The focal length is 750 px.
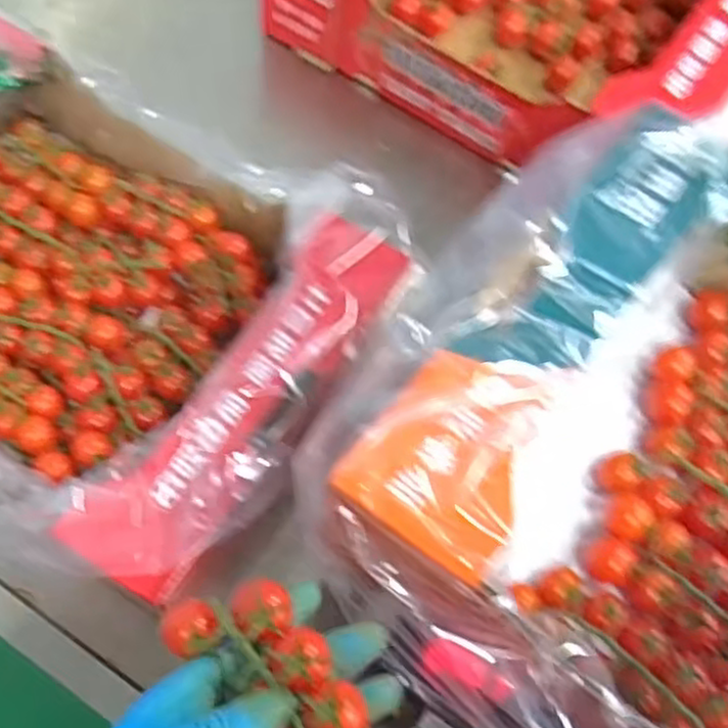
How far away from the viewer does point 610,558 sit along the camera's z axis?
41.2 centimetres

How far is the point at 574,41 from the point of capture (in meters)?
0.778

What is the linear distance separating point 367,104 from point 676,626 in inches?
21.18

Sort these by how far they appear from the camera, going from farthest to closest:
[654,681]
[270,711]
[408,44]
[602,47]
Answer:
[602,47]
[408,44]
[654,681]
[270,711]

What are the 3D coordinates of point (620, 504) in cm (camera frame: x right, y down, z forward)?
(13.9, 8.3, 42.1)

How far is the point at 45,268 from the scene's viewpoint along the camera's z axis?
57.1cm

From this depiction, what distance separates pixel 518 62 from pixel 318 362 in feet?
1.325

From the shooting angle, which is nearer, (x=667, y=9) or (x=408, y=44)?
(x=408, y=44)

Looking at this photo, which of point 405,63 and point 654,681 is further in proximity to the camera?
point 405,63

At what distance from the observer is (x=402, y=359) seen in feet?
1.237

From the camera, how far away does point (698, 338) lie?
19.70 inches

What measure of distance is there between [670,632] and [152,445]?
31.3cm

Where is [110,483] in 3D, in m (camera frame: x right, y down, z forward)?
(-0.153, 0.074, 0.433)

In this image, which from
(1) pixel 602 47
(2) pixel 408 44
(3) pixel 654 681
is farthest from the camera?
(1) pixel 602 47

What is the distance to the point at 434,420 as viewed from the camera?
35.8cm

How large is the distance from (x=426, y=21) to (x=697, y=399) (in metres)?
0.457

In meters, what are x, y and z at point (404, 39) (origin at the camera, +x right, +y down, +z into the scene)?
(0.027, -0.253, 0.694)

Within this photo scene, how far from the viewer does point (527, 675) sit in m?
0.328

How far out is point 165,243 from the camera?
591 mm

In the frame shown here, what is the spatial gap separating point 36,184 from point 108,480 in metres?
0.277

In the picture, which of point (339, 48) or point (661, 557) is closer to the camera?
point (661, 557)

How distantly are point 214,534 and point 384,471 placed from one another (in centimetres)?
14.3

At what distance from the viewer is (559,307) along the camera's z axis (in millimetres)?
383
